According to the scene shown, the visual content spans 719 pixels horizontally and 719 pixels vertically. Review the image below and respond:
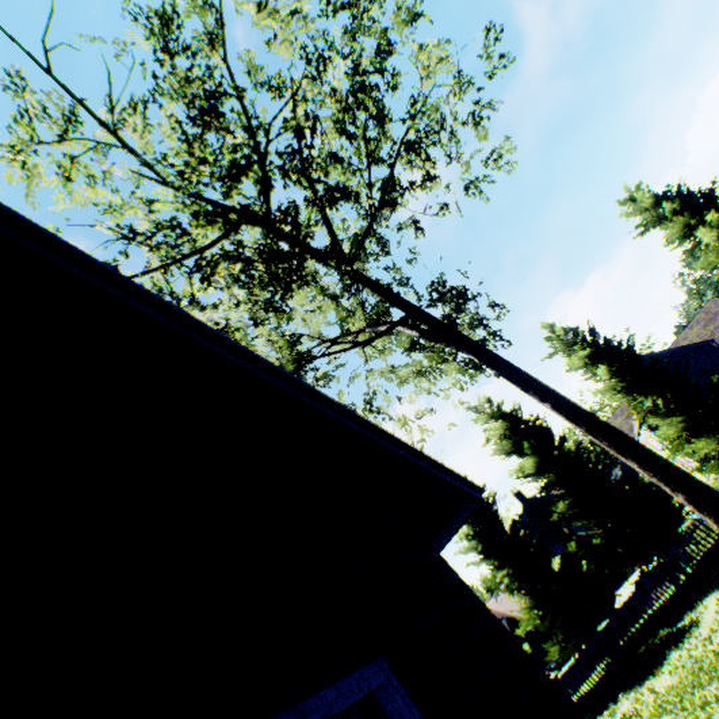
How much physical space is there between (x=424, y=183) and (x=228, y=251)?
289 inches

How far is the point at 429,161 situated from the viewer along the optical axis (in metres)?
14.1

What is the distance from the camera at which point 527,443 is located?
73.4 ft

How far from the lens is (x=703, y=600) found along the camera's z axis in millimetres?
14438

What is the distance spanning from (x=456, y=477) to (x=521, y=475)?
1983 cm

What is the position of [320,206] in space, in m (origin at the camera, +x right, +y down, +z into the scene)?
(-1.19, -4.75, 13.26)

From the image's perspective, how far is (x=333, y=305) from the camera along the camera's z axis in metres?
18.0

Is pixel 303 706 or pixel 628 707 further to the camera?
pixel 628 707

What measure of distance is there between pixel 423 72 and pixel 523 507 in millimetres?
45145

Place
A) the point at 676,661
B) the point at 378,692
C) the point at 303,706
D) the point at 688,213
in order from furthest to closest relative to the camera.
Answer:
the point at 688,213
the point at 676,661
the point at 378,692
the point at 303,706

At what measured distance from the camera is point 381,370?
2065 centimetres

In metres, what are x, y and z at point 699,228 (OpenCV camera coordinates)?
(18.24, -7.07, 22.65)

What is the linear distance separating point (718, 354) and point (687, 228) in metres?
24.1

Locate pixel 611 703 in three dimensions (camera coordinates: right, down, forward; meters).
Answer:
(8.50, 11.54, 14.83)

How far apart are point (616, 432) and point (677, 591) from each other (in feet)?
39.2

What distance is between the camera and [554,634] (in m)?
19.9

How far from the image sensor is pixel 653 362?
74.3 ft

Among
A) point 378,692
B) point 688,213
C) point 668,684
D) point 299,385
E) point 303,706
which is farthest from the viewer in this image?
point 688,213

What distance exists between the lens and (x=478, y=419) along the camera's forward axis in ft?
82.8

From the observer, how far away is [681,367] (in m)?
41.8

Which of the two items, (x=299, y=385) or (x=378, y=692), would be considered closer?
(x=378, y=692)

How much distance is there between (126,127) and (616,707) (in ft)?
78.8

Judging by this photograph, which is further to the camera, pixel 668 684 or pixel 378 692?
pixel 668 684
